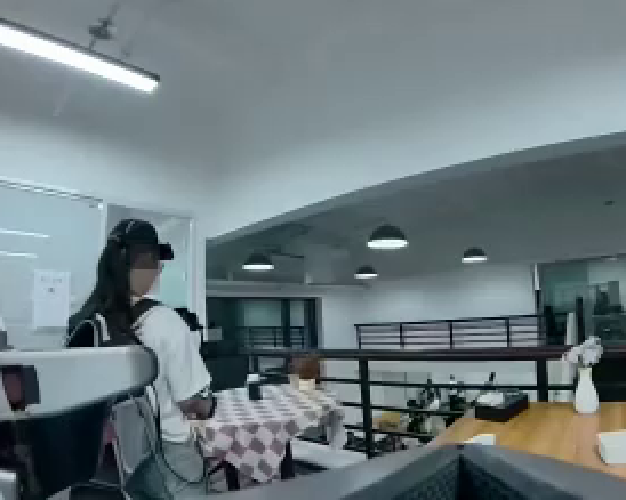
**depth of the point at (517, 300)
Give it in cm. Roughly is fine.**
That's 582 centimeters.

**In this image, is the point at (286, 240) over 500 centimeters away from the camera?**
yes

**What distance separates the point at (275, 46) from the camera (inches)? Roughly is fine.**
Depth: 132 inches.

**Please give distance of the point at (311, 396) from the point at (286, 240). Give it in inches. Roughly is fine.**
My estimate is 215 inches.

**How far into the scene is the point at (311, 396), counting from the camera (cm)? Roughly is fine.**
216 centimeters from the camera.

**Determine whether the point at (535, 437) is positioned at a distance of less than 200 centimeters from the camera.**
yes

